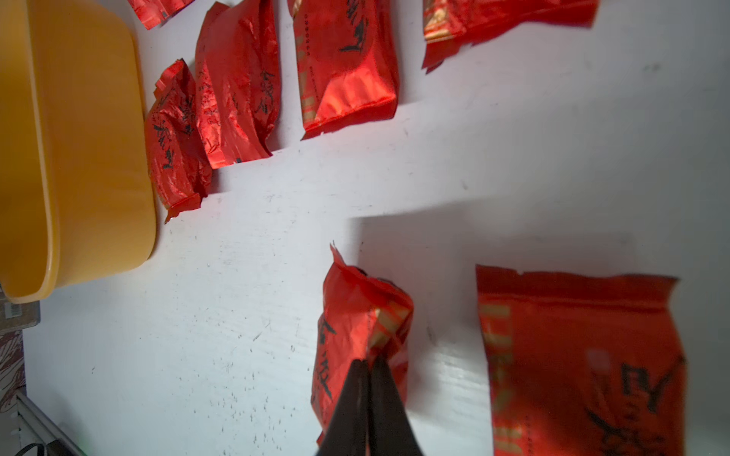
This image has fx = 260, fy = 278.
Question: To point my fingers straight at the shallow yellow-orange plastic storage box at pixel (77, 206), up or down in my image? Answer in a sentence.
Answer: The gripper, to aim squarely at the shallow yellow-orange plastic storage box, must move in the image up.

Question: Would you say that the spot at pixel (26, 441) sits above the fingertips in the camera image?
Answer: No.

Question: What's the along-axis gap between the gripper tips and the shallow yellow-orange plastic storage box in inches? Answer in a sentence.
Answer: Projected onto the approach axis, the distance from the fingertips to the shallow yellow-orange plastic storage box comes to 4.0 inches.

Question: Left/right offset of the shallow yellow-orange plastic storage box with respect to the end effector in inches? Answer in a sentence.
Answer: The left/right gap between the gripper fingers and the shallow yellow-orange plastic storage box measures 8.0 inches to the left.

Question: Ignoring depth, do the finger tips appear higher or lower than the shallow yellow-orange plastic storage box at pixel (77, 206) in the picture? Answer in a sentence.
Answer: The finger tips are lower in the picture.

